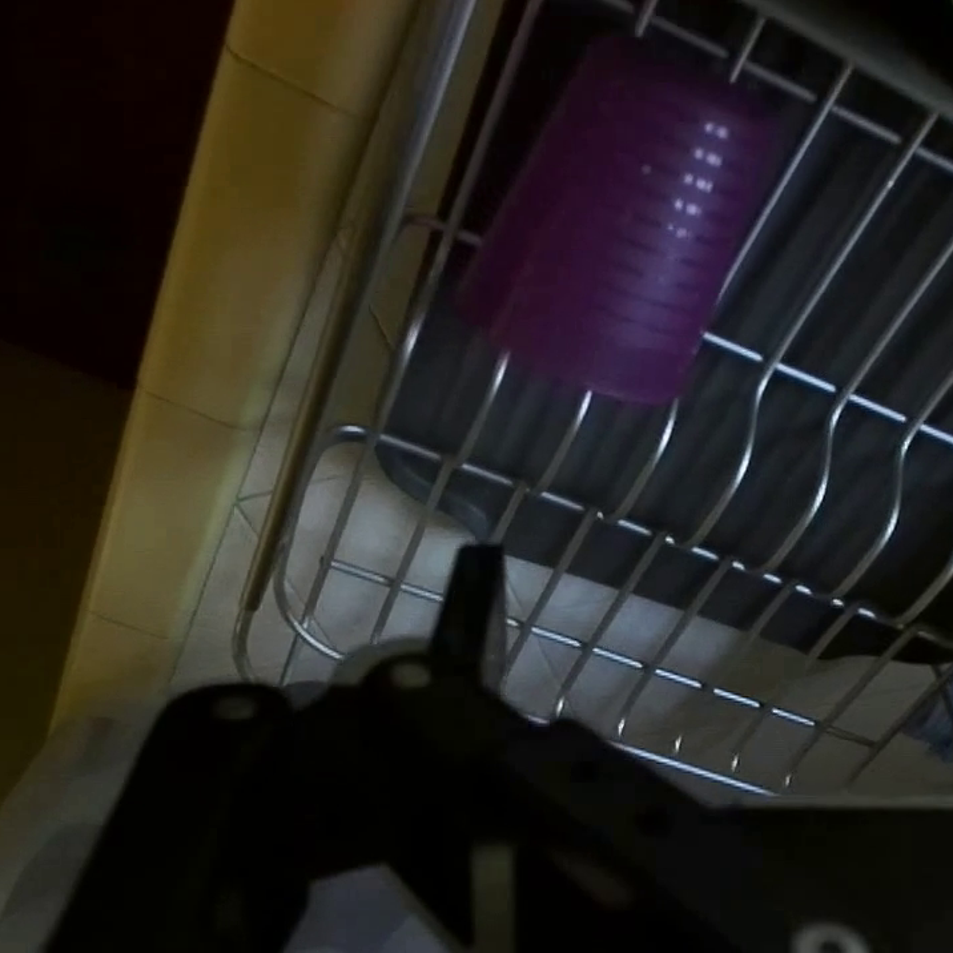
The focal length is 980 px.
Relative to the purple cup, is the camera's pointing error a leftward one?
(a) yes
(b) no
a
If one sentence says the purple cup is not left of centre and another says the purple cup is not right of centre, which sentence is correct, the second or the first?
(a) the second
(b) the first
b
